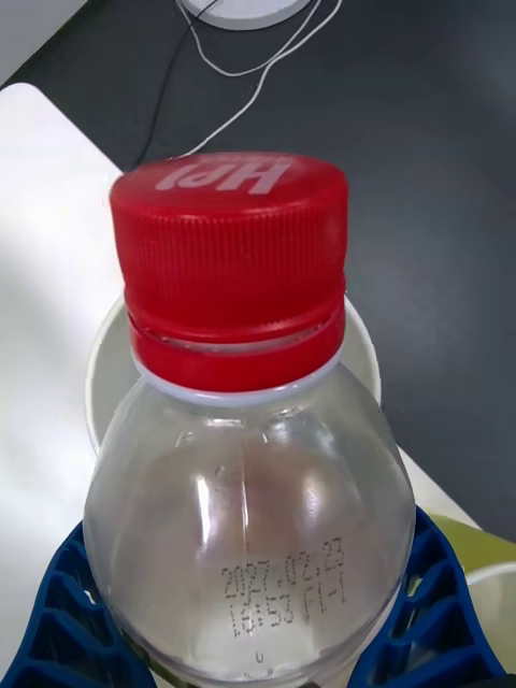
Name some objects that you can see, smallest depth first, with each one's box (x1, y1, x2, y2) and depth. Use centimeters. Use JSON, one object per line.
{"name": "white bowl", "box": [86, 298, 381, 452], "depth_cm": 32.4}
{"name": "white round base", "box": [180, 0, 310, 30], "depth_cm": 140.3}
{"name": "black cable", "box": [131, 0, 219, 169], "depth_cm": 141.9}
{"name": "white cable", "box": [176, 0, 322, 77], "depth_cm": 148.0}

